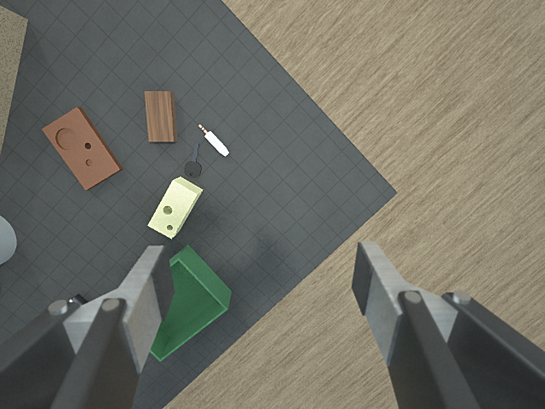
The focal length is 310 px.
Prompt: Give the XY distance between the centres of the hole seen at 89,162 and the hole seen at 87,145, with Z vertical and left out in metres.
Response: 0.020

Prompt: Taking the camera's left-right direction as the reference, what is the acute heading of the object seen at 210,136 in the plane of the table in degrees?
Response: 47

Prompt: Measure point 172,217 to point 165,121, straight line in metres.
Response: 0.112

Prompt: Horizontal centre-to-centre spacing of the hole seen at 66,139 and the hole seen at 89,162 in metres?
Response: 0.036

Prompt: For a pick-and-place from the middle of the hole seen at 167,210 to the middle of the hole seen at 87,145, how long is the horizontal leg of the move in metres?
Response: 0.121

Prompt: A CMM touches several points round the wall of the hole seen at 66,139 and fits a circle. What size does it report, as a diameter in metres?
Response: 0.026

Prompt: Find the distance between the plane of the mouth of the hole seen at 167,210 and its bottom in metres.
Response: 0.017

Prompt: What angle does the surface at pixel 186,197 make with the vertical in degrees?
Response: 90

